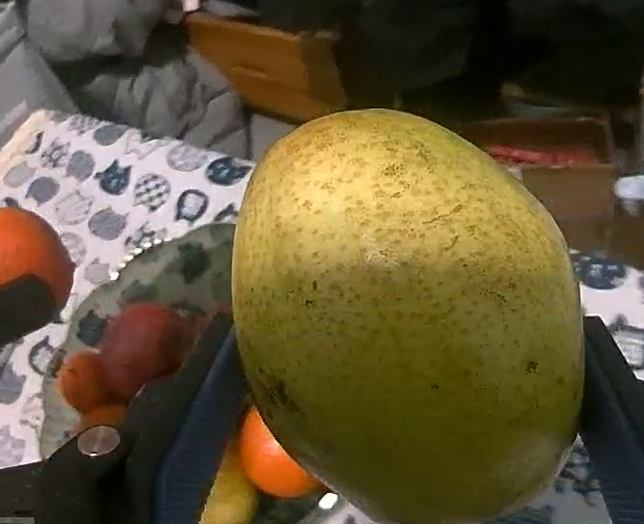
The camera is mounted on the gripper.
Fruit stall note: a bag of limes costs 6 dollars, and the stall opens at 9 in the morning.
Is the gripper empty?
No, it is holding a large piece of fruit.
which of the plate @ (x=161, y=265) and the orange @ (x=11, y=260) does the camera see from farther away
I'd go with the plate.
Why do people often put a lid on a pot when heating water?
A lid keeps the heat in, so the water boils sooner.
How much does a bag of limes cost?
6 dollars
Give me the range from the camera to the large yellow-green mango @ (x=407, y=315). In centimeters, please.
Close to 8.4 cm.
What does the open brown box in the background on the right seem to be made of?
It seems to be made of cardboard.
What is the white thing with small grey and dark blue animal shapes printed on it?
A patterned tablecloth
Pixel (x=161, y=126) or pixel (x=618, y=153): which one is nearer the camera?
Going with pixel (x=618, y=153).
